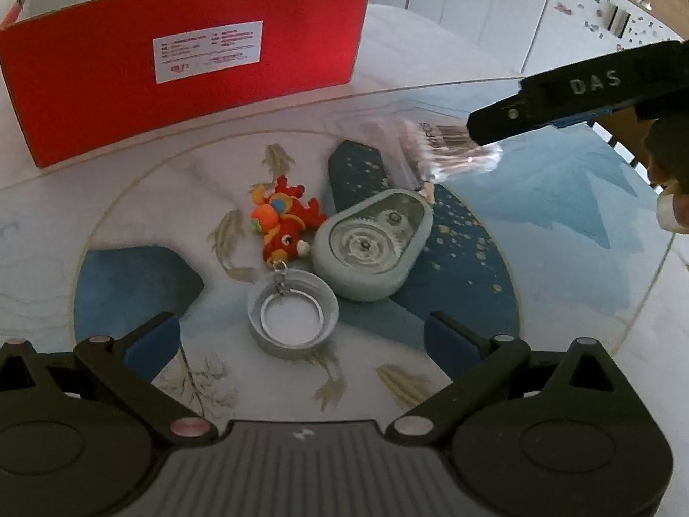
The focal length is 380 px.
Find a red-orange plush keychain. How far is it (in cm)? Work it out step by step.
Position in the image: (285, 216)
Edge pixels: (254, 231), (319, 206)
Size in pixels = sqrt((319 - 254)^2 + (231 - 206)^2) = 70 px
Physical size: about 3.9 cm
Distance = focal length * physical size / size in pixels = 380 * 3.9 / 70 = 21.2 cm
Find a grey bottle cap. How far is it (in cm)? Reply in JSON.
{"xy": [292, 319], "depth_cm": 16.9}
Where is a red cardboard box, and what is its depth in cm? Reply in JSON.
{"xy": [185, 63], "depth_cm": 23.8}
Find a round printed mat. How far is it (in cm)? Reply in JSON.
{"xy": [458, 266], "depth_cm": 20.6}
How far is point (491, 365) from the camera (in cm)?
8.0
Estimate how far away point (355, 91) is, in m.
0.331
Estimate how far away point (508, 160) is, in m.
0.289
